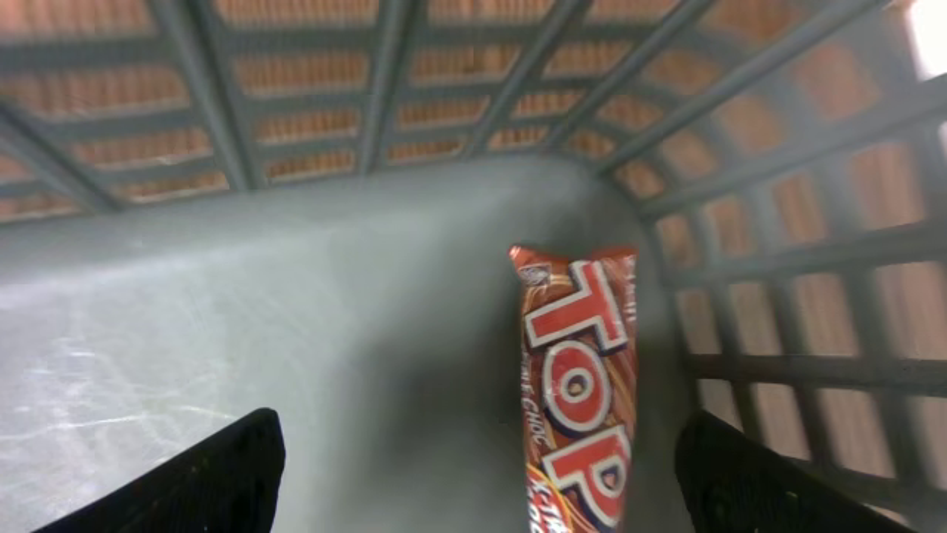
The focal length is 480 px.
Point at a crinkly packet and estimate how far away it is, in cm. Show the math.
Position in the image: (577, 311)
Edge pixels: (522, 389), (635, 388)
Size in pixels = sqrt((635 - 522)^2 + (389 - 388)^2) = 113 px
Actual size: about 4.0 cm
Depth = focal length * actual size / size in pixels = 480 * 4.0 / 113 = 17.0 cm
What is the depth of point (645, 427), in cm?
19.2
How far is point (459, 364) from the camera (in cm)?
17.3
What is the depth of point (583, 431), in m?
0.17
